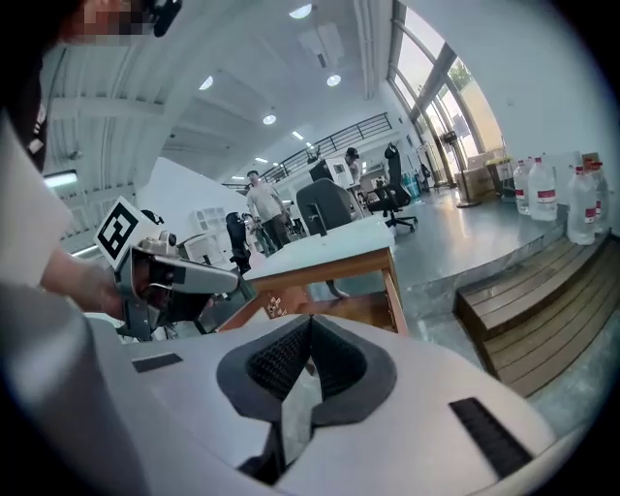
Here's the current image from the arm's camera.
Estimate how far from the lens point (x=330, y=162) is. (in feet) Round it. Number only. 6
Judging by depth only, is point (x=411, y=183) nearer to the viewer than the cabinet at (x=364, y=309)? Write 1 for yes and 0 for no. 0
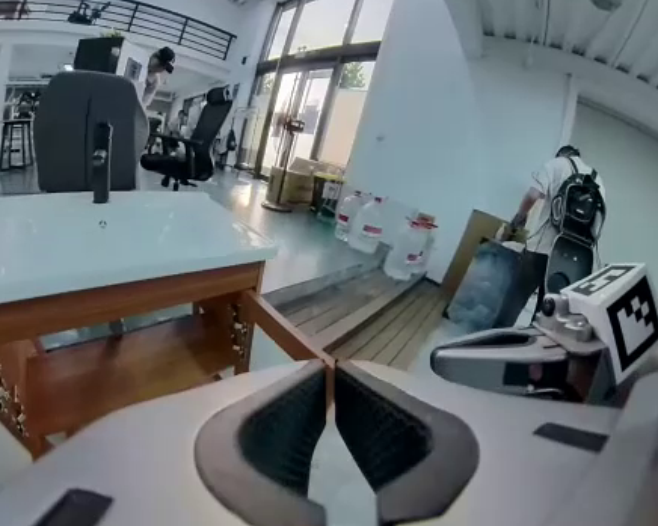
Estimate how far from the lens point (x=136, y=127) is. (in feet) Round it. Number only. 2
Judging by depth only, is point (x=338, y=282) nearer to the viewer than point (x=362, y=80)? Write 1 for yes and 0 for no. 1
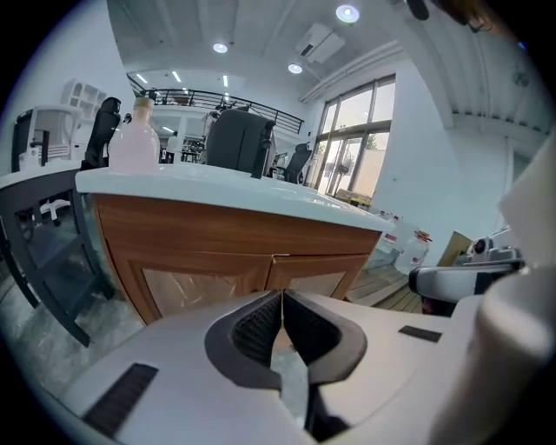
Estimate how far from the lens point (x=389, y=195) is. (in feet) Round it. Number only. 7
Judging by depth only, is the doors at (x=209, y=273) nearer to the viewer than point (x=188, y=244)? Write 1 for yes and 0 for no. 0
